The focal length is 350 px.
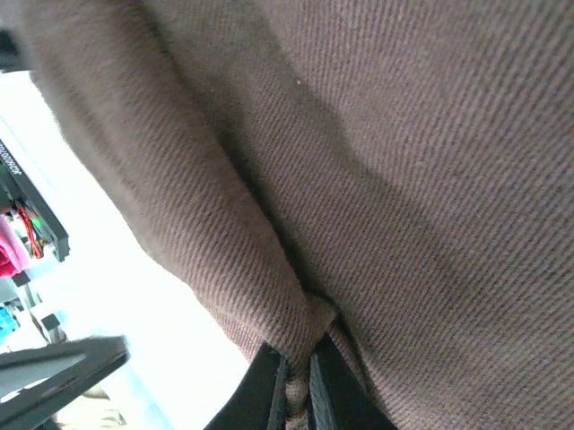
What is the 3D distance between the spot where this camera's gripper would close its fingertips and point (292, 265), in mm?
21

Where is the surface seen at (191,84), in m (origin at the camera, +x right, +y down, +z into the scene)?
(-0.028, -0.037, 0.100)

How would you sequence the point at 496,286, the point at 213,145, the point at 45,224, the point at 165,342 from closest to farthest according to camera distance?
the point at 496,286 < the point at 213,145 < the point at 165,342 < the point at 45,224

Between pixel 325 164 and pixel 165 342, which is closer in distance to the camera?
pixel 325 164

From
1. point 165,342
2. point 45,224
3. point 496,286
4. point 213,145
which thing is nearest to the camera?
point 496,286

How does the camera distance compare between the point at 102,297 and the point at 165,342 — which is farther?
the point at 102,297

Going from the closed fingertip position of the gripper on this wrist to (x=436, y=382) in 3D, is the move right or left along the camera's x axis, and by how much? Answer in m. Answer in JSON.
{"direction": "right", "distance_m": 0.032}

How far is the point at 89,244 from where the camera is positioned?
1.016 ft

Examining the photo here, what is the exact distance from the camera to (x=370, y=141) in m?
0.07

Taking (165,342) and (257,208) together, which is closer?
(257,208)

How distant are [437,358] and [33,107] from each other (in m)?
0.30

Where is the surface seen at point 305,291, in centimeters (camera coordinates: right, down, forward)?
(0.4, 2.1, 9.8)

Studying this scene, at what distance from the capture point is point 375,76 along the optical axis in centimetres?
6.9

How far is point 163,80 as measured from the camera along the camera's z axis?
0.09 metres

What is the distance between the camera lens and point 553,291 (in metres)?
0.07

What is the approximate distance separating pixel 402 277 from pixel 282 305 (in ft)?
0.09

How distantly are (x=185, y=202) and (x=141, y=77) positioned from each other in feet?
0.12

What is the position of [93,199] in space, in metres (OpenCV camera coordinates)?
(-0.142, -0.012, 0.253)

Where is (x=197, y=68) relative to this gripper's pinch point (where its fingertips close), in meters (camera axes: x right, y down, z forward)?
(-0.028, -0.076, 0.002)

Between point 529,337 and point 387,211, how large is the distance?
0.04 meters

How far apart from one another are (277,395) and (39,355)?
0.10 metres

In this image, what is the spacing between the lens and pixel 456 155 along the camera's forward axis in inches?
2.57

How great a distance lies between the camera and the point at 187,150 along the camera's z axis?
8.5cm

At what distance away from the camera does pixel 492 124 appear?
0.198 feet

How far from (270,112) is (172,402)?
0.36m

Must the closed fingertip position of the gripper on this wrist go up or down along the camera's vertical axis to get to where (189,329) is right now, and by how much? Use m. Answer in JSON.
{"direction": "down", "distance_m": 0.040}

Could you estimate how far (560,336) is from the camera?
0.07m
